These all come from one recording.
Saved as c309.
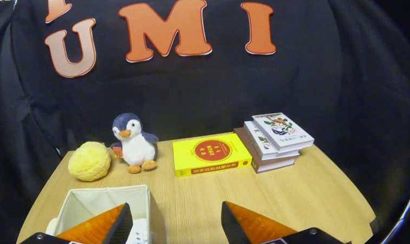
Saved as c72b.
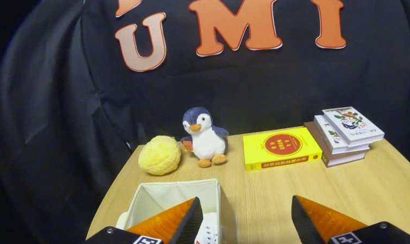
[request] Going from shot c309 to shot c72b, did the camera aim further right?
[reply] no
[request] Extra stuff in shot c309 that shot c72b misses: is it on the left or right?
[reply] right
